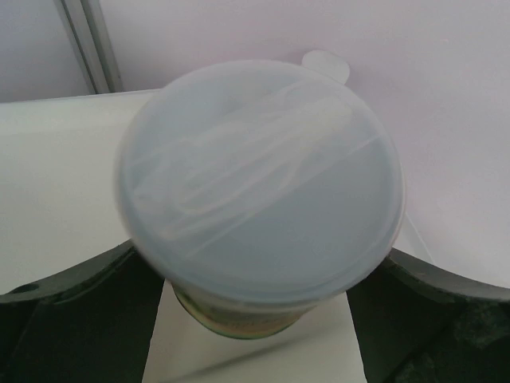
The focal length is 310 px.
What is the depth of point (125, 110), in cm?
18.5
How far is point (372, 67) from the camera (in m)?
0.218
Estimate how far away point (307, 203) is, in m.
0.073
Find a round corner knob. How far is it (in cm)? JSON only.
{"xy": [326, 62], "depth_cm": 22.1}
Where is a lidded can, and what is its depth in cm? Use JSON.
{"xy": [259, 183], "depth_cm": 7.3}
